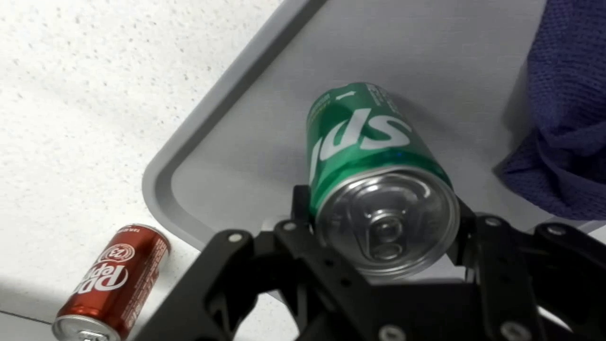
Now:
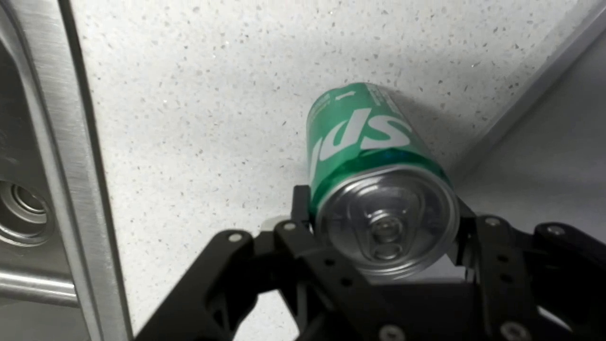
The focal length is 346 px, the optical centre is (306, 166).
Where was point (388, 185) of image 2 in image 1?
moved
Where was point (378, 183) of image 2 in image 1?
moved
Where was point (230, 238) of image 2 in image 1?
on the gripper
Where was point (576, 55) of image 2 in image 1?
out of view
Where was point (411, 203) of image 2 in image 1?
moved
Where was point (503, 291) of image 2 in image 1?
on the gripper
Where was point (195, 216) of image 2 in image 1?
[23, 24]
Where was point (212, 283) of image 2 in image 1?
on the gripper
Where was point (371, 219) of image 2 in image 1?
moved
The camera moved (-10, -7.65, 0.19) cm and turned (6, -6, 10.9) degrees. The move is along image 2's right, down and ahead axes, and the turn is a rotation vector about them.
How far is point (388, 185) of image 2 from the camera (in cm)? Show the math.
Same point in image 1: it moved, so can't triangulate
Estimated depth ≈ 12.9 cm
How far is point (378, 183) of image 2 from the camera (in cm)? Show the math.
Same point in image 1: it moved, so can't triangulate
Estimated depth ≈ 12.9 cm
